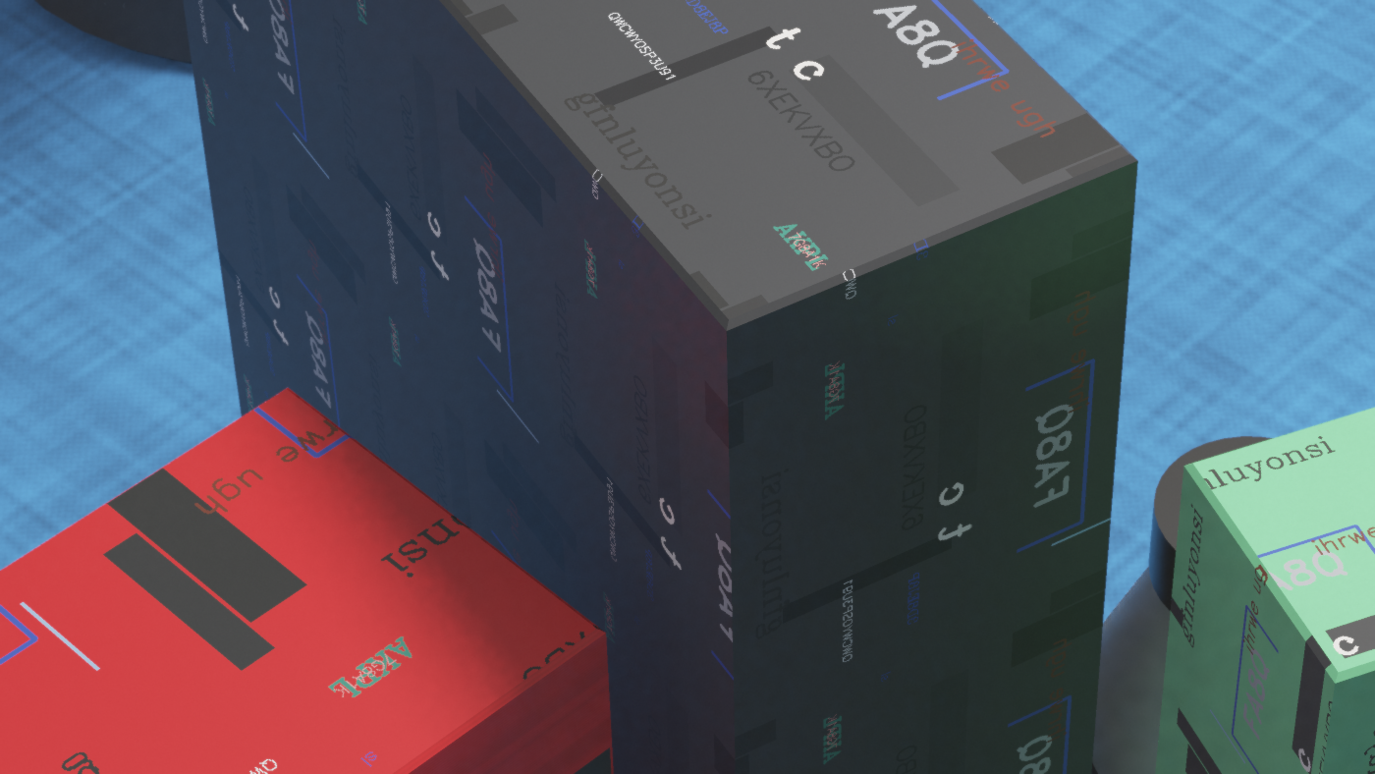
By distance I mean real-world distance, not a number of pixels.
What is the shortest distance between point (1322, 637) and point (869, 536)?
2.39 inches

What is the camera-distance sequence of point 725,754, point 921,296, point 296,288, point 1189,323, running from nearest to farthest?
point 921,296 → point 725,754 → point 296,288 → point 1189,323

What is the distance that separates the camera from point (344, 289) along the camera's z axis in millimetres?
589

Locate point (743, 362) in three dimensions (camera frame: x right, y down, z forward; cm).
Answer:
(0.7, -0.3, 46.4)

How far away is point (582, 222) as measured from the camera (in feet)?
1.600

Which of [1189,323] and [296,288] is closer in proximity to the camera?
[296,288]

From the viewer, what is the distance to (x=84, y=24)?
33.29 inches

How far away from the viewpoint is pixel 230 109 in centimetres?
60.7

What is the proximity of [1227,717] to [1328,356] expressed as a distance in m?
0.282

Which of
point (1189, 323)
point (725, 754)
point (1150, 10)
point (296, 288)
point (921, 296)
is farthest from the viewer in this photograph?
point (1150, 10)

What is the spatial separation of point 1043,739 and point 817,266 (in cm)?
10.8

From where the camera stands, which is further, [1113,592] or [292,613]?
[1113,592]

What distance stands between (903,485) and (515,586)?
0.051 metres

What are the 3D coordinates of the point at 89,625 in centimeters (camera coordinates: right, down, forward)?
(-7.5, 3.0, 49.6)

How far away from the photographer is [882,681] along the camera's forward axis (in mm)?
518

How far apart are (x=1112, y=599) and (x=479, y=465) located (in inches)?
7.85

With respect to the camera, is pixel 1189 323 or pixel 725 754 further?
pixel 1189 323

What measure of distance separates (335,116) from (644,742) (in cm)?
10.0

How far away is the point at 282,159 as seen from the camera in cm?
59.3

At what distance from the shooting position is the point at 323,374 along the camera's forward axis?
61.6cm

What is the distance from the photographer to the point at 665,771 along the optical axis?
1.768 feet

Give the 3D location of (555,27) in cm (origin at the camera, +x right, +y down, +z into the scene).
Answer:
(-1.7, -4.5, 49.8)

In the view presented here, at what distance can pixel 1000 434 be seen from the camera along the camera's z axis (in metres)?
0.498
